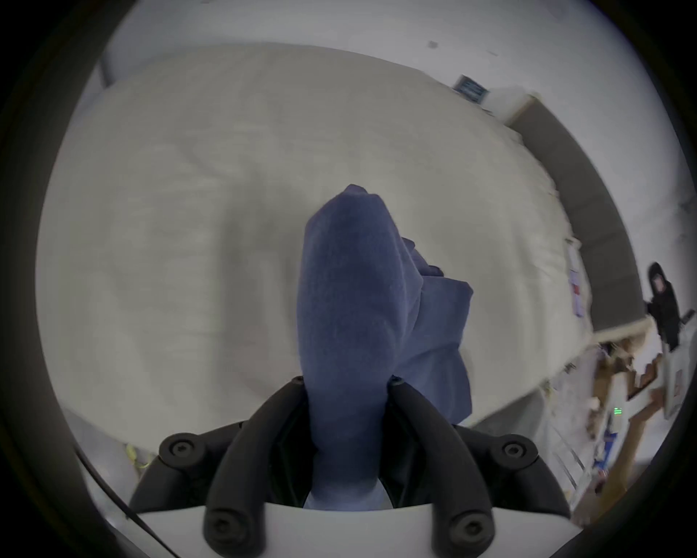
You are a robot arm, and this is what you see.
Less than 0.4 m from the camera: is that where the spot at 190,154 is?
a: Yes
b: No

a

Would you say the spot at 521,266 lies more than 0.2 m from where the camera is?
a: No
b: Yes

b

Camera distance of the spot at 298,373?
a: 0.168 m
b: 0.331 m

a

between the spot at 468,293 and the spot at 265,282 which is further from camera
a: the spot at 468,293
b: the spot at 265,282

a

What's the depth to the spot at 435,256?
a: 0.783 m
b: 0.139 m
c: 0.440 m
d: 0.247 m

d

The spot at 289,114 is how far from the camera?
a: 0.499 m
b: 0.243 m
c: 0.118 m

b

